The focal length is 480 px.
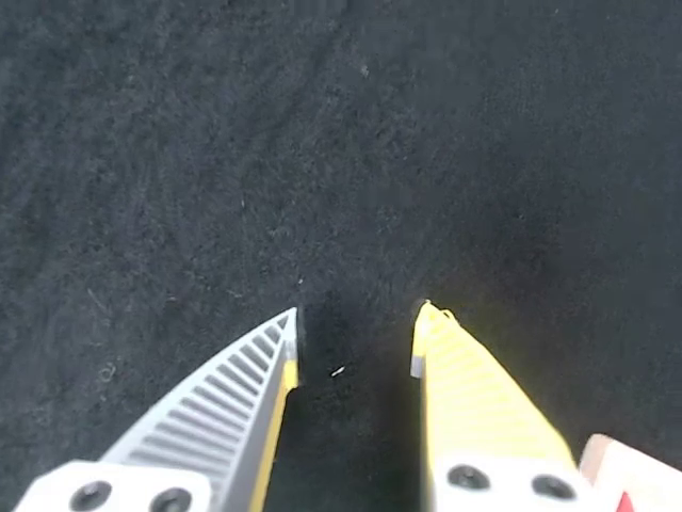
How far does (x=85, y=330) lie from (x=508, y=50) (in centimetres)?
15.8

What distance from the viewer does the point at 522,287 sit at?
0.520ft

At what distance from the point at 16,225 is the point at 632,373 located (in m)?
0.195

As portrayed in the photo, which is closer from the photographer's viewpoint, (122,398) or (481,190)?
(122,398)

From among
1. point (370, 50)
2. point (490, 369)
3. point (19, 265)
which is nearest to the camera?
point (490, 369)

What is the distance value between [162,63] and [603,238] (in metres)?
0.153

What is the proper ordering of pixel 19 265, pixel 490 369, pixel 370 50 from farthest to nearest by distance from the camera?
pixel 370 50, pixel 19 265, pixel 490 369

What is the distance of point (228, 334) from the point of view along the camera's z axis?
0.138 metres

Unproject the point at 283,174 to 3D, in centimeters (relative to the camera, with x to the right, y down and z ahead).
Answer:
(-1.4, -2.3, 14.6)

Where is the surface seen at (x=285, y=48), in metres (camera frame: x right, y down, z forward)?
(-0.014, -0.062, 0.149)

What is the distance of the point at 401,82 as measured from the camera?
156 millimetres

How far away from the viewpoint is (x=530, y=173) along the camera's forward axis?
16.3 cm

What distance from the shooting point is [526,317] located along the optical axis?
158 mm

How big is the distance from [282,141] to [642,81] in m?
0.133

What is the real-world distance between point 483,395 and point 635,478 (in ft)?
0.317

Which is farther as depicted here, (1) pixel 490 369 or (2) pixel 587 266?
(2) pixel 587 266

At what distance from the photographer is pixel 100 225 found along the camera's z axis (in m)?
0.134

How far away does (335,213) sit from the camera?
0.486 ft

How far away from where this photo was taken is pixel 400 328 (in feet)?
0.489

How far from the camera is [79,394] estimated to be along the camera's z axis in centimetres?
12.9

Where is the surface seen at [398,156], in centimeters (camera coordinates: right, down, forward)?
(2.2, -3.0, 15.4)

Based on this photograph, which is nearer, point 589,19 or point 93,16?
point 93,16

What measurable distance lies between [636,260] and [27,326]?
0.191 m
